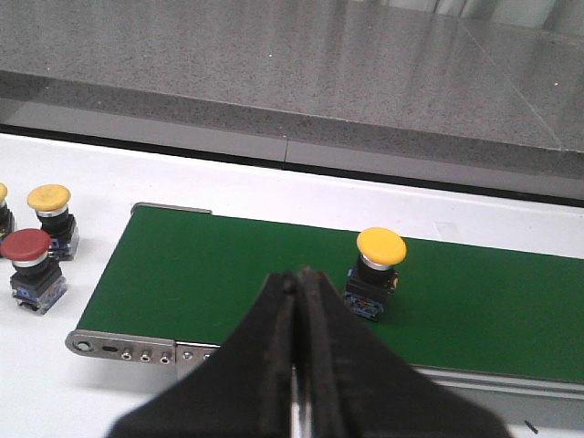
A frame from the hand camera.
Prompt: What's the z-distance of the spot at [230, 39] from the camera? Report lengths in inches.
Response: 30.2in

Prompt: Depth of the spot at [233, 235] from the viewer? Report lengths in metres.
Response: 0.438m

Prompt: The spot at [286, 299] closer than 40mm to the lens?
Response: no

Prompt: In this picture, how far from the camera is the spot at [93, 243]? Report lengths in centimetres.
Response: 49.7cm

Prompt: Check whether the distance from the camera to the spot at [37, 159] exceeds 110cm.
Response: no

